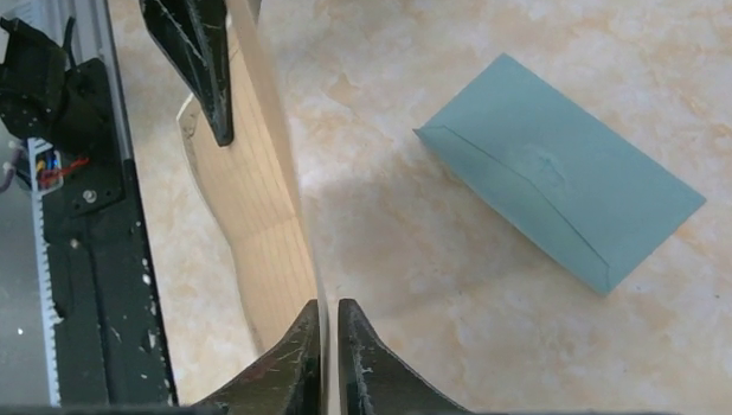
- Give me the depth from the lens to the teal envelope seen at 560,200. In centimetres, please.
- Approximately 44.8 centimetres.
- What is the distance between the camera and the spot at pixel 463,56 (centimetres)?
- About 51.8 centimetres.
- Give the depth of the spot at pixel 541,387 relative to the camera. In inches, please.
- I'd say 15.8 inches.
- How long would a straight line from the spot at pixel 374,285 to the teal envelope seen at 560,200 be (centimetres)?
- It comes to 17.7 centimetres.
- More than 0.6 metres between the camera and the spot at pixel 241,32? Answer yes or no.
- no
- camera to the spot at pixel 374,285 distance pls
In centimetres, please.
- 45.8 centimetres or so.
